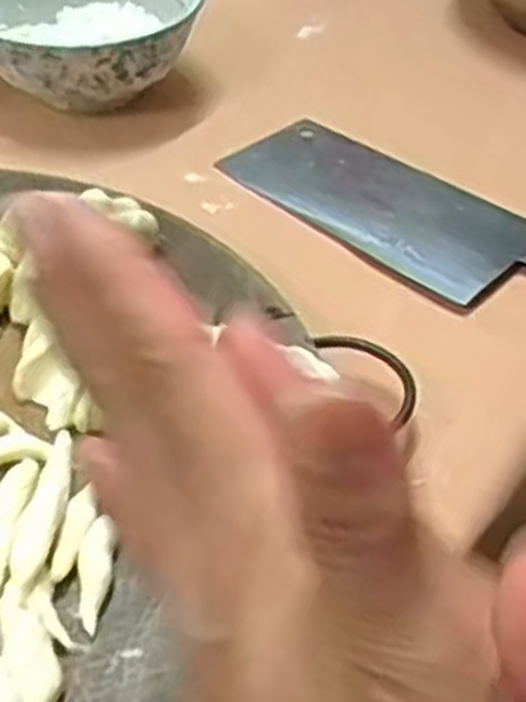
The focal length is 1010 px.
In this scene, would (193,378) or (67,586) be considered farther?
(67,586)

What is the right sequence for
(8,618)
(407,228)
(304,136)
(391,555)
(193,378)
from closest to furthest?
(391,555)
(193,378)
(8,618)
(407,228)
(304,136)

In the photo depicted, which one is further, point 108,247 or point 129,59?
point 129,59

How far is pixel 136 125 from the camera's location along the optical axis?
1.989 ft

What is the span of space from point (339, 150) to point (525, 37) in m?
0.21

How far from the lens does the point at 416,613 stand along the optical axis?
0.516ft

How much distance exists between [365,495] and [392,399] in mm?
297

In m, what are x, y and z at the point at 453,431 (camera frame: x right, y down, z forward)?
(0.082, 0.034, 0.434)

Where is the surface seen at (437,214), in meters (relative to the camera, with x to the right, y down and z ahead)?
(0.094, -0.073, 0.537)

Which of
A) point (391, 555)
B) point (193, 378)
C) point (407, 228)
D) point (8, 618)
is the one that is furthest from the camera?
point (407, 228)

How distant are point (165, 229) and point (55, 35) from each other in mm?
263

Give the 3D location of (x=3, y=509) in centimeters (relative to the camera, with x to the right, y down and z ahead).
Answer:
(-8.4, 5.1, 34.0)

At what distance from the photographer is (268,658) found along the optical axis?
16.8 cm

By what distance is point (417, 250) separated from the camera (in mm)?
510

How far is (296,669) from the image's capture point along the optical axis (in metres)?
0.16

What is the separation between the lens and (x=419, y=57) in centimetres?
69.9

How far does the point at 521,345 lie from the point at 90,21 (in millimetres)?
367

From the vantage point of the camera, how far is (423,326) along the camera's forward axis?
0.48 m

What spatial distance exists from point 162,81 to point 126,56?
53 mm

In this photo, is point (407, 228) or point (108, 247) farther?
point (407, 228)

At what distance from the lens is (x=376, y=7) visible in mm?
738

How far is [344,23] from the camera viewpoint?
2.414ft
